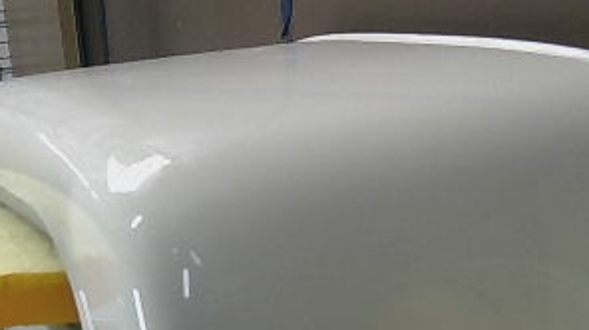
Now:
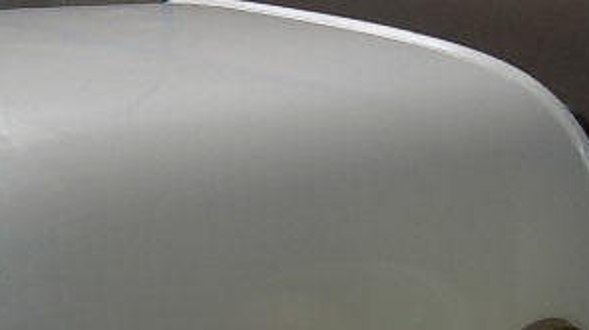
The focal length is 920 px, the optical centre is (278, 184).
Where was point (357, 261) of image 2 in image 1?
[528, 273]
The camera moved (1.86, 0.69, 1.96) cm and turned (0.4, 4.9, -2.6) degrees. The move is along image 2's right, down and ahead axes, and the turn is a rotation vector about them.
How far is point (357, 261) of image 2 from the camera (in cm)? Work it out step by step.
Match in image 1: (528, 273)
Lens distortion: small
Corrected for the turn = (528, 273) rotated by (-0.4, -4.9, 2.6) degrees = (441, 287)
Parallax in x = 441 - 357 = 84 px
Pixels from centre = 441 - 278 = 163 px
Depth = (focal length * move right - pixels from centre * move ahead) / parallax = (920 * 1.86 - 163 * 1.96) / 84 = (1711.2 - 319.48) / 84 = 1391.72 / 84 = 16.6 cm
